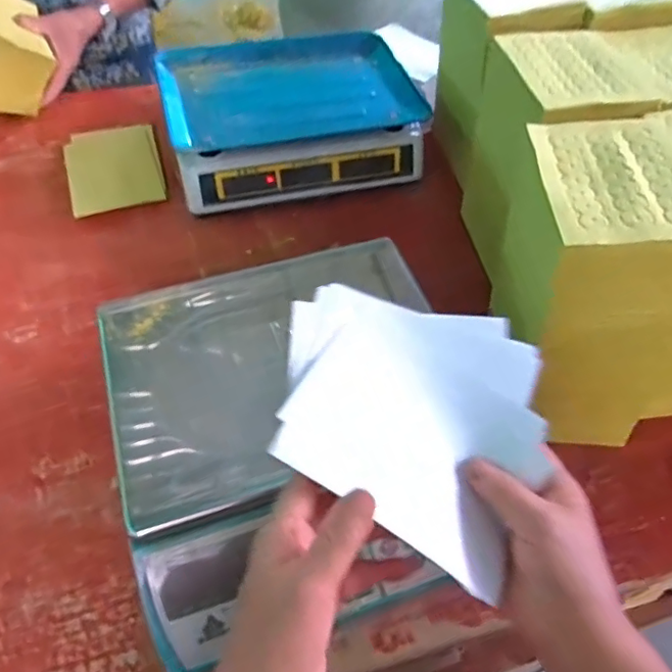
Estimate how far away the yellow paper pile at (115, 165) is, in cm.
80.0
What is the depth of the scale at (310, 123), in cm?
81.1
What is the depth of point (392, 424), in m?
0.369
